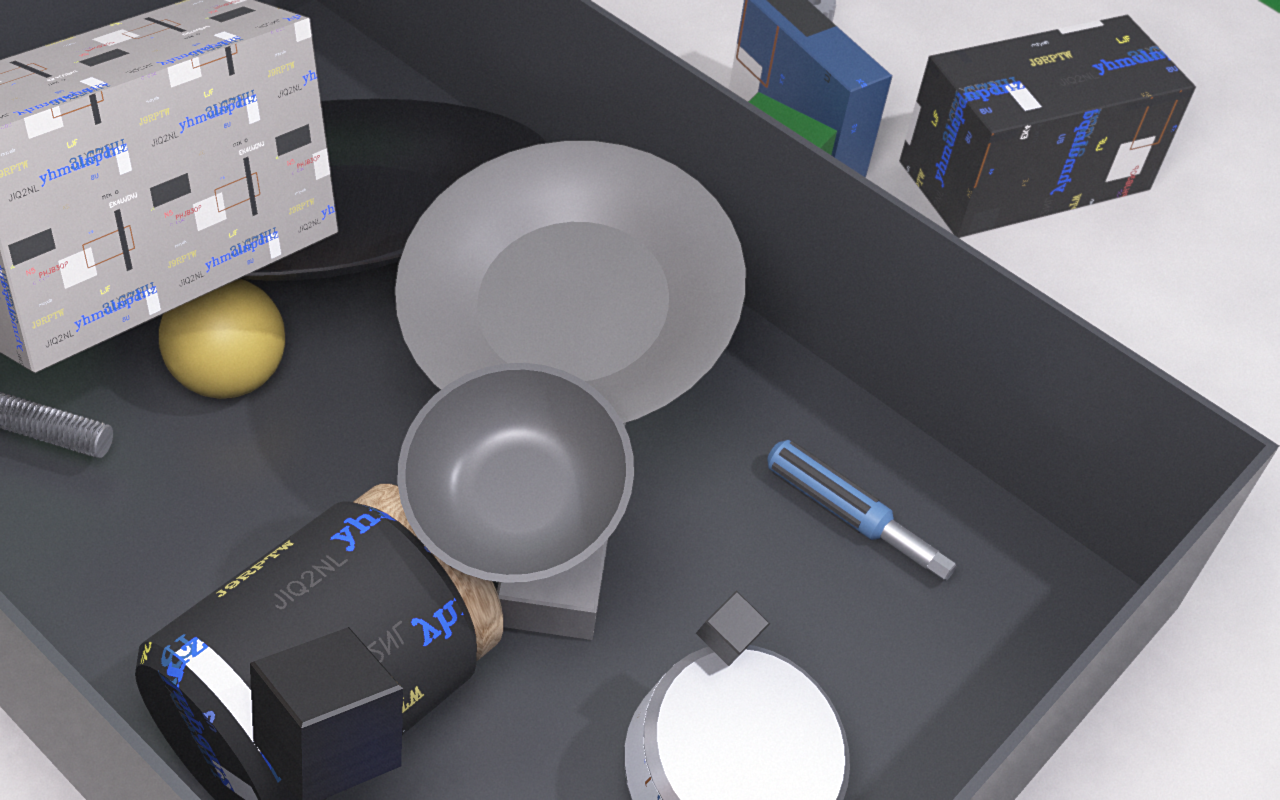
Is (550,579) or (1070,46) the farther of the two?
(1070,46)

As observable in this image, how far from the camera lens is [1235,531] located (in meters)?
0.780

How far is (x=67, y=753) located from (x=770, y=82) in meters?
0.515

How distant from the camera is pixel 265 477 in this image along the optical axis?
0.744 m

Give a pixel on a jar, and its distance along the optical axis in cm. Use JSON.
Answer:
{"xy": [304, 603], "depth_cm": 60.0}

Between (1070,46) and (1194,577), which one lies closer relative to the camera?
(1194,577)

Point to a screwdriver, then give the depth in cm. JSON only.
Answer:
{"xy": [851, 504], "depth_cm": 74.5}

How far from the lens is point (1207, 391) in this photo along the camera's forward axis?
0.837m

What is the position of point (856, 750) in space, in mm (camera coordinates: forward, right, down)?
(682, 90, 146)

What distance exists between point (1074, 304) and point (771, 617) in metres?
0.271

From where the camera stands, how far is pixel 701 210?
28.13 inches

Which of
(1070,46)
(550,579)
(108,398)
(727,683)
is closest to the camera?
(727,683)

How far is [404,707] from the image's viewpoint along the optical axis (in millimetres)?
617

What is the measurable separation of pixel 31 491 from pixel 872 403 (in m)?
0.396

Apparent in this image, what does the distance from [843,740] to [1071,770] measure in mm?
113

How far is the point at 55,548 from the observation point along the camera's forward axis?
2.328 feet

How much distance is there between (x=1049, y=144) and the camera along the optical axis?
0.863 meters

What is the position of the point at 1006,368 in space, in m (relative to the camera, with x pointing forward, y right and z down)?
(0.735, 0.165, -0.014)

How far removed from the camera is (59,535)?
71.4 cm
